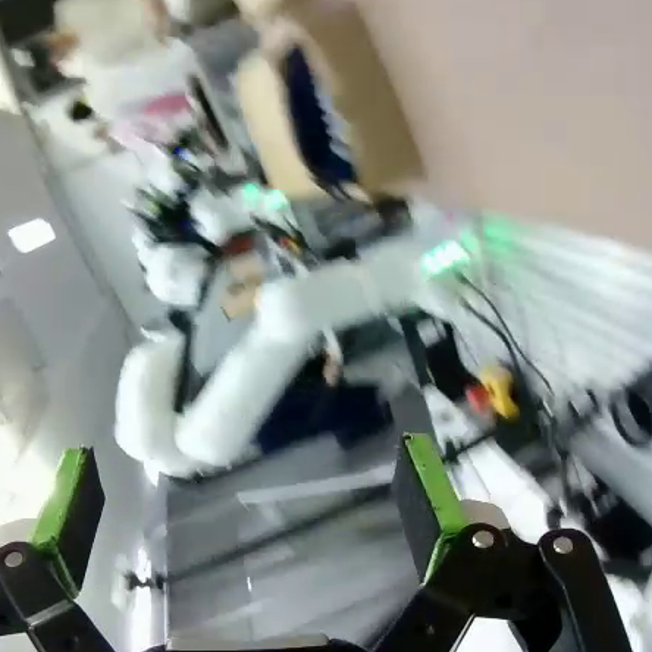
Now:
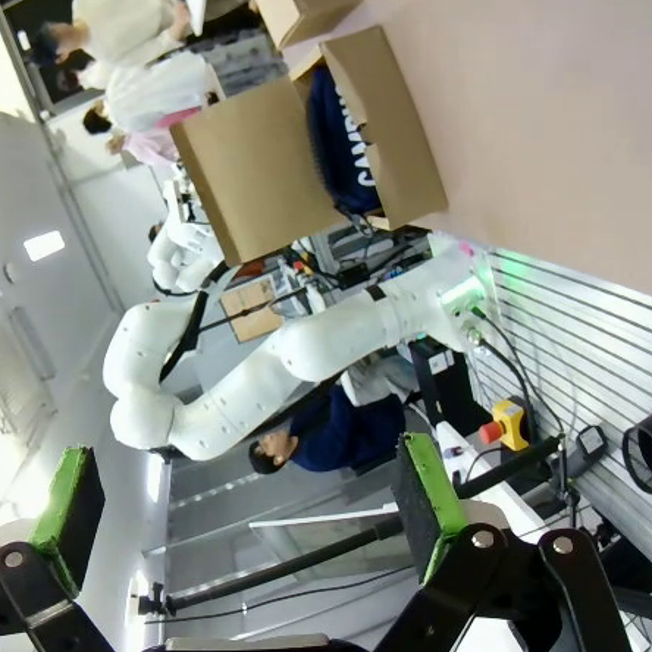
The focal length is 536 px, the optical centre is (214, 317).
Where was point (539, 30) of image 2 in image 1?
out of view
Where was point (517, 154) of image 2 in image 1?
[490, 116]
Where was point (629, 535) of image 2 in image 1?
[620, 492]
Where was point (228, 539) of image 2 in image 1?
[228, 521]
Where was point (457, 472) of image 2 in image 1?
[449, 440]
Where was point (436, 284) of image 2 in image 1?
[420, 253]
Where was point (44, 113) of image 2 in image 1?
[27, 104]
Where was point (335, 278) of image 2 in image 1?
[322, 253]
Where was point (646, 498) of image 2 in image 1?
[637, 457]
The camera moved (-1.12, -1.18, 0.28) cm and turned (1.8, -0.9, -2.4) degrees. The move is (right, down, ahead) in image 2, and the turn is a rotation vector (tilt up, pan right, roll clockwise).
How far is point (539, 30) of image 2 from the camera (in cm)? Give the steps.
Match in image 1: out of view, so can't triangulate
Estimated depth ~ 30.8 cm
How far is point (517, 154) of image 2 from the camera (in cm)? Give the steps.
Match in image 1: (490, 116)
Lens distortion: too large to triangulate
Estimated depth ~ 42.1 cm
